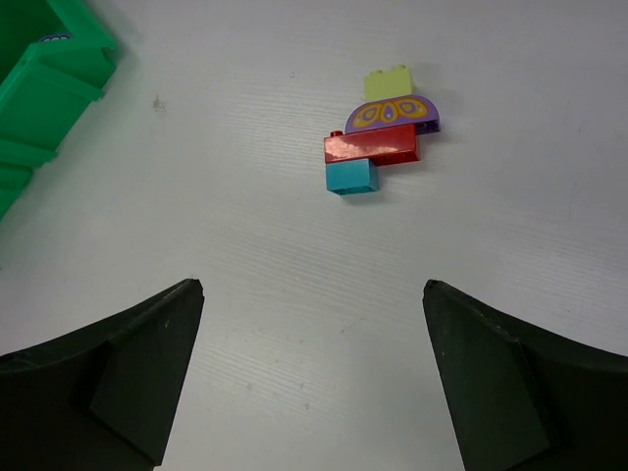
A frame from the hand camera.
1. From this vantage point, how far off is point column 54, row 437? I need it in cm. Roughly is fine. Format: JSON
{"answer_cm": 7}
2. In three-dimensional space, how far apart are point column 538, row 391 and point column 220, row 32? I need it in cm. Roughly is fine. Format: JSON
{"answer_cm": 37}
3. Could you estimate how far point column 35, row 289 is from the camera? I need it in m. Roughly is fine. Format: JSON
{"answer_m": 0.42}
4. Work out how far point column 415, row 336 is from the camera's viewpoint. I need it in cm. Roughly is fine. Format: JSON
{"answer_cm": 28}
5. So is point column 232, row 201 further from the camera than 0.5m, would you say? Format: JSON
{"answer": false}
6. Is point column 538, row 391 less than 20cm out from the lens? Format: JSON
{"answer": true}
